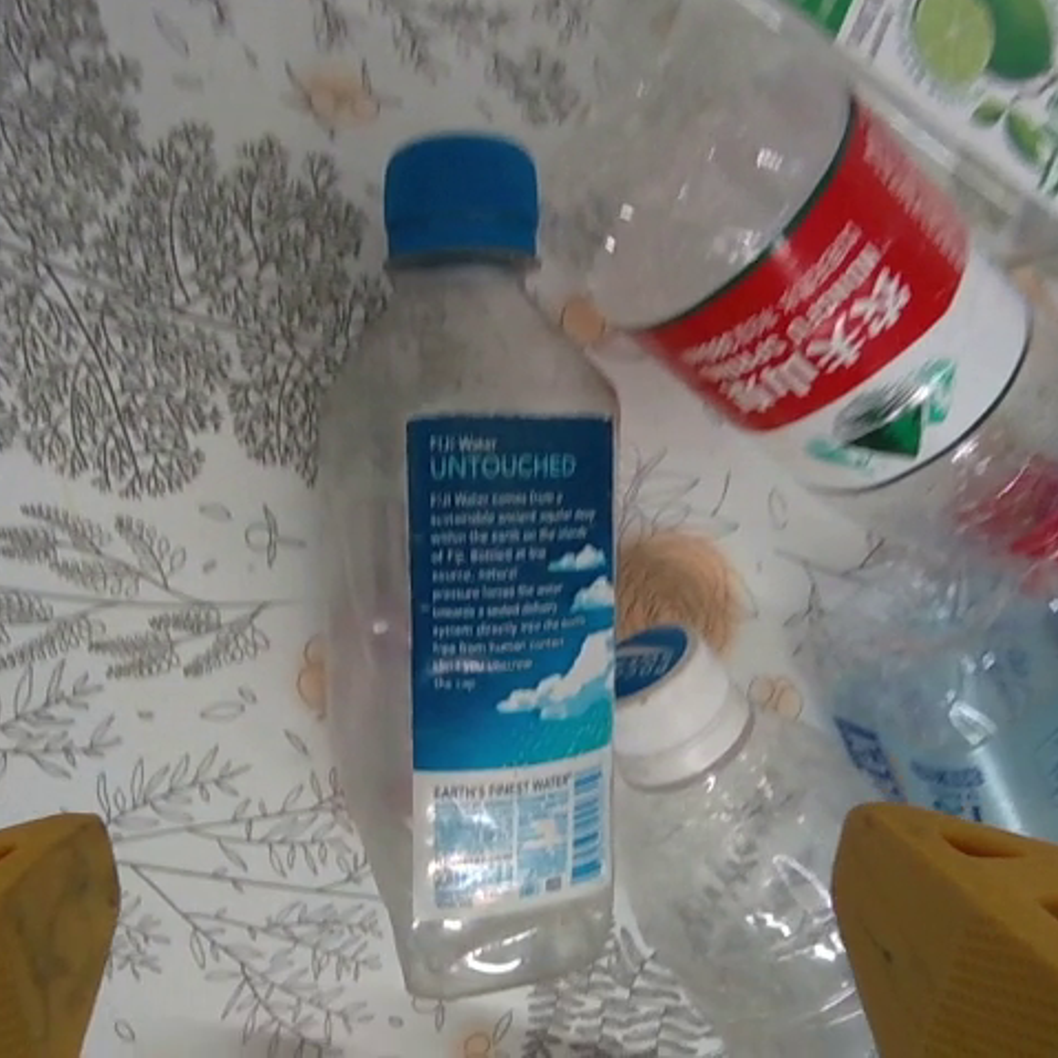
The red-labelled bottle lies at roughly 150 mm from the camera.
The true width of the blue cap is 29 mm.
